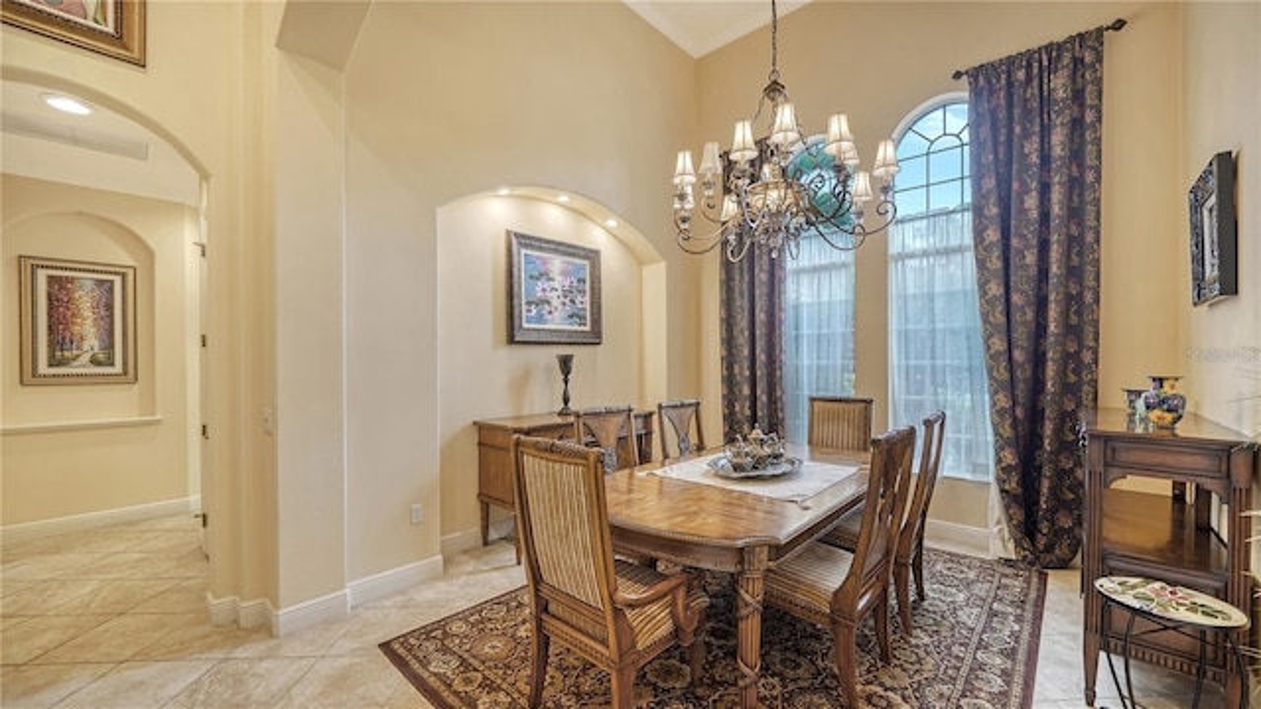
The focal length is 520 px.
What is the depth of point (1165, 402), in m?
2.064
